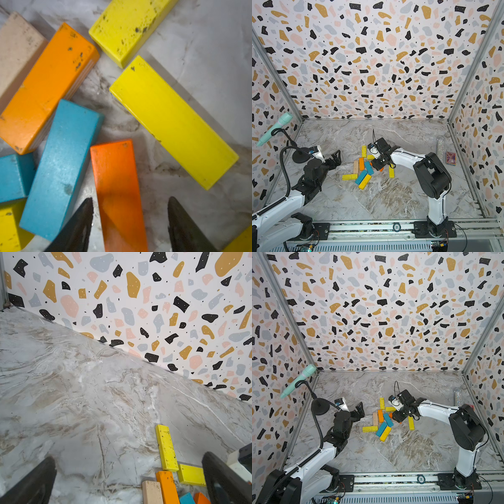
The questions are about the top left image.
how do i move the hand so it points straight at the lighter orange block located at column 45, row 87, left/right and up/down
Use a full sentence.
Lining the jaws up with the lighter orange block located at column 45, row 87 requires a translation of 58 mm to the left and 66 mm up.
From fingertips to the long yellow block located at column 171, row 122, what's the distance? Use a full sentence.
Right now, the long yellow block located at column 171, row 122 is 59 mm from the gripper tips.
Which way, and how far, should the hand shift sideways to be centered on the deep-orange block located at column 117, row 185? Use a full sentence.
The left-right offset of the deep-orange block located at column 117, row 185 with respect to the end effector is 9 mm to the left.
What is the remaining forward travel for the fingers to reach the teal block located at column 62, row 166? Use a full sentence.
Depth-wise, along the approach, the teal block located at column 62, row 166 lies in front of the fingers by 10 mm.
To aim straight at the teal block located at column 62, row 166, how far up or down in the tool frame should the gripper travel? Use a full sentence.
For the arm to point straight at the teal block located at column 62, row 166, its up/down shift in the gripper's own frame is 23 mm up.
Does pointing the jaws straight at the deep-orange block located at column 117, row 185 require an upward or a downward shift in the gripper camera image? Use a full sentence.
In the gripper's camera frame, the direction toward the deep-orange block located at column 117, row 185 is up.
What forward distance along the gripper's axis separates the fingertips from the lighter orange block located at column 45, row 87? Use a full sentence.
Along the tool axis, the lighter orange block located at column 45, row 87 sits beyond the tool tip by 33 mm.
